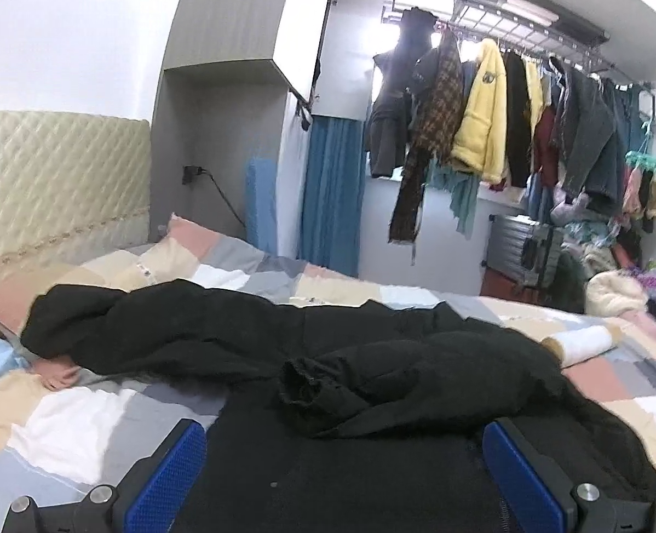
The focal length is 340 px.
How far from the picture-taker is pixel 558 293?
1.766 meters

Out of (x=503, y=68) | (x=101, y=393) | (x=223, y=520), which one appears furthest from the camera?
(x=503, y=68)

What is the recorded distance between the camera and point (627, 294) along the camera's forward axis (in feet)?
4.552

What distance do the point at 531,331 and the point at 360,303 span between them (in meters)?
0.471

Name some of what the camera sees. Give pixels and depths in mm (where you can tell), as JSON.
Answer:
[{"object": "quilted cream headboard", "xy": [22, 187]}, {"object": "black coat", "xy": [350, 488], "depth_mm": 252}]

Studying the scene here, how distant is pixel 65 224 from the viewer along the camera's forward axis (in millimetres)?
715

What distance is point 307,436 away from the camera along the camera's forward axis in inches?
13.00

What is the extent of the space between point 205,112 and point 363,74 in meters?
1.117

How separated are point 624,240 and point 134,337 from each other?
8.346ft

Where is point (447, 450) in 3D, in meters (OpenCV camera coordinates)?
(0.124, 0.187, 0.296)

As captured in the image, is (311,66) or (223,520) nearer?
(223,520)

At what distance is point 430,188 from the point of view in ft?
7.539

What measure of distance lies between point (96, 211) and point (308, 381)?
2.912 ft

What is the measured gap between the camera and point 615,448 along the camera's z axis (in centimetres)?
27.7

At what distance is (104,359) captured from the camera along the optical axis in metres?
0.414

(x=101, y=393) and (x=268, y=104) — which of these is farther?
(x=268, y=104)

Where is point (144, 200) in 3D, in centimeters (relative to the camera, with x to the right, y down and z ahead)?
(-67.3, -26.5, 109.9)

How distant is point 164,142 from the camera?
1218 mm
